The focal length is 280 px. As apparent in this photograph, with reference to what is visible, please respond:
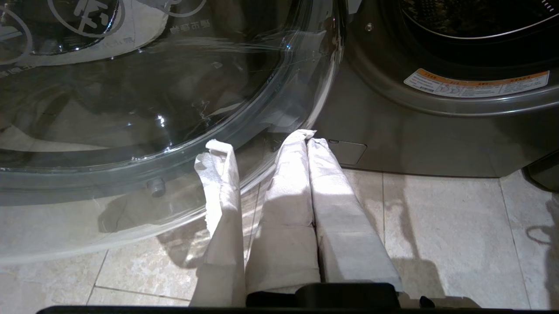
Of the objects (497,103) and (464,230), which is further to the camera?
(464,230)

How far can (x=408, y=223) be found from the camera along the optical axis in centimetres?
73.1

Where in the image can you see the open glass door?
(131, 109)

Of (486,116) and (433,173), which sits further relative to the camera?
(433,173)

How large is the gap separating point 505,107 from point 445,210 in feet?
1.072

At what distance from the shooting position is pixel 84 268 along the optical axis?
673 mm

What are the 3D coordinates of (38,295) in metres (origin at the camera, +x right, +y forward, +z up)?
(-0.540, 0.644, -0.303)

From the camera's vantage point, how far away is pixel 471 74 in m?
0.491

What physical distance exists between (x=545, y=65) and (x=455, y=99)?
0.435 ft

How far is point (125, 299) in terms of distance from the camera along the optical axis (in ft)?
2.099

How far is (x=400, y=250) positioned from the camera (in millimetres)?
700

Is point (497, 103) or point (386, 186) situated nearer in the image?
point (497, 103)

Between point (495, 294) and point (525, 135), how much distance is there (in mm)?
373

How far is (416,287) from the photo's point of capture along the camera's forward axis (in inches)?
26.08

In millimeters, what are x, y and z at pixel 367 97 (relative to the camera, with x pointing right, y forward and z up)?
(168, 527, 119)

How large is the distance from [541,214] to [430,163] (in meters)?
0.344

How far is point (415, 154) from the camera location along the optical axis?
26.84 inches

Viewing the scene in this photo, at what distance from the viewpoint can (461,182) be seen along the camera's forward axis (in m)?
0.785
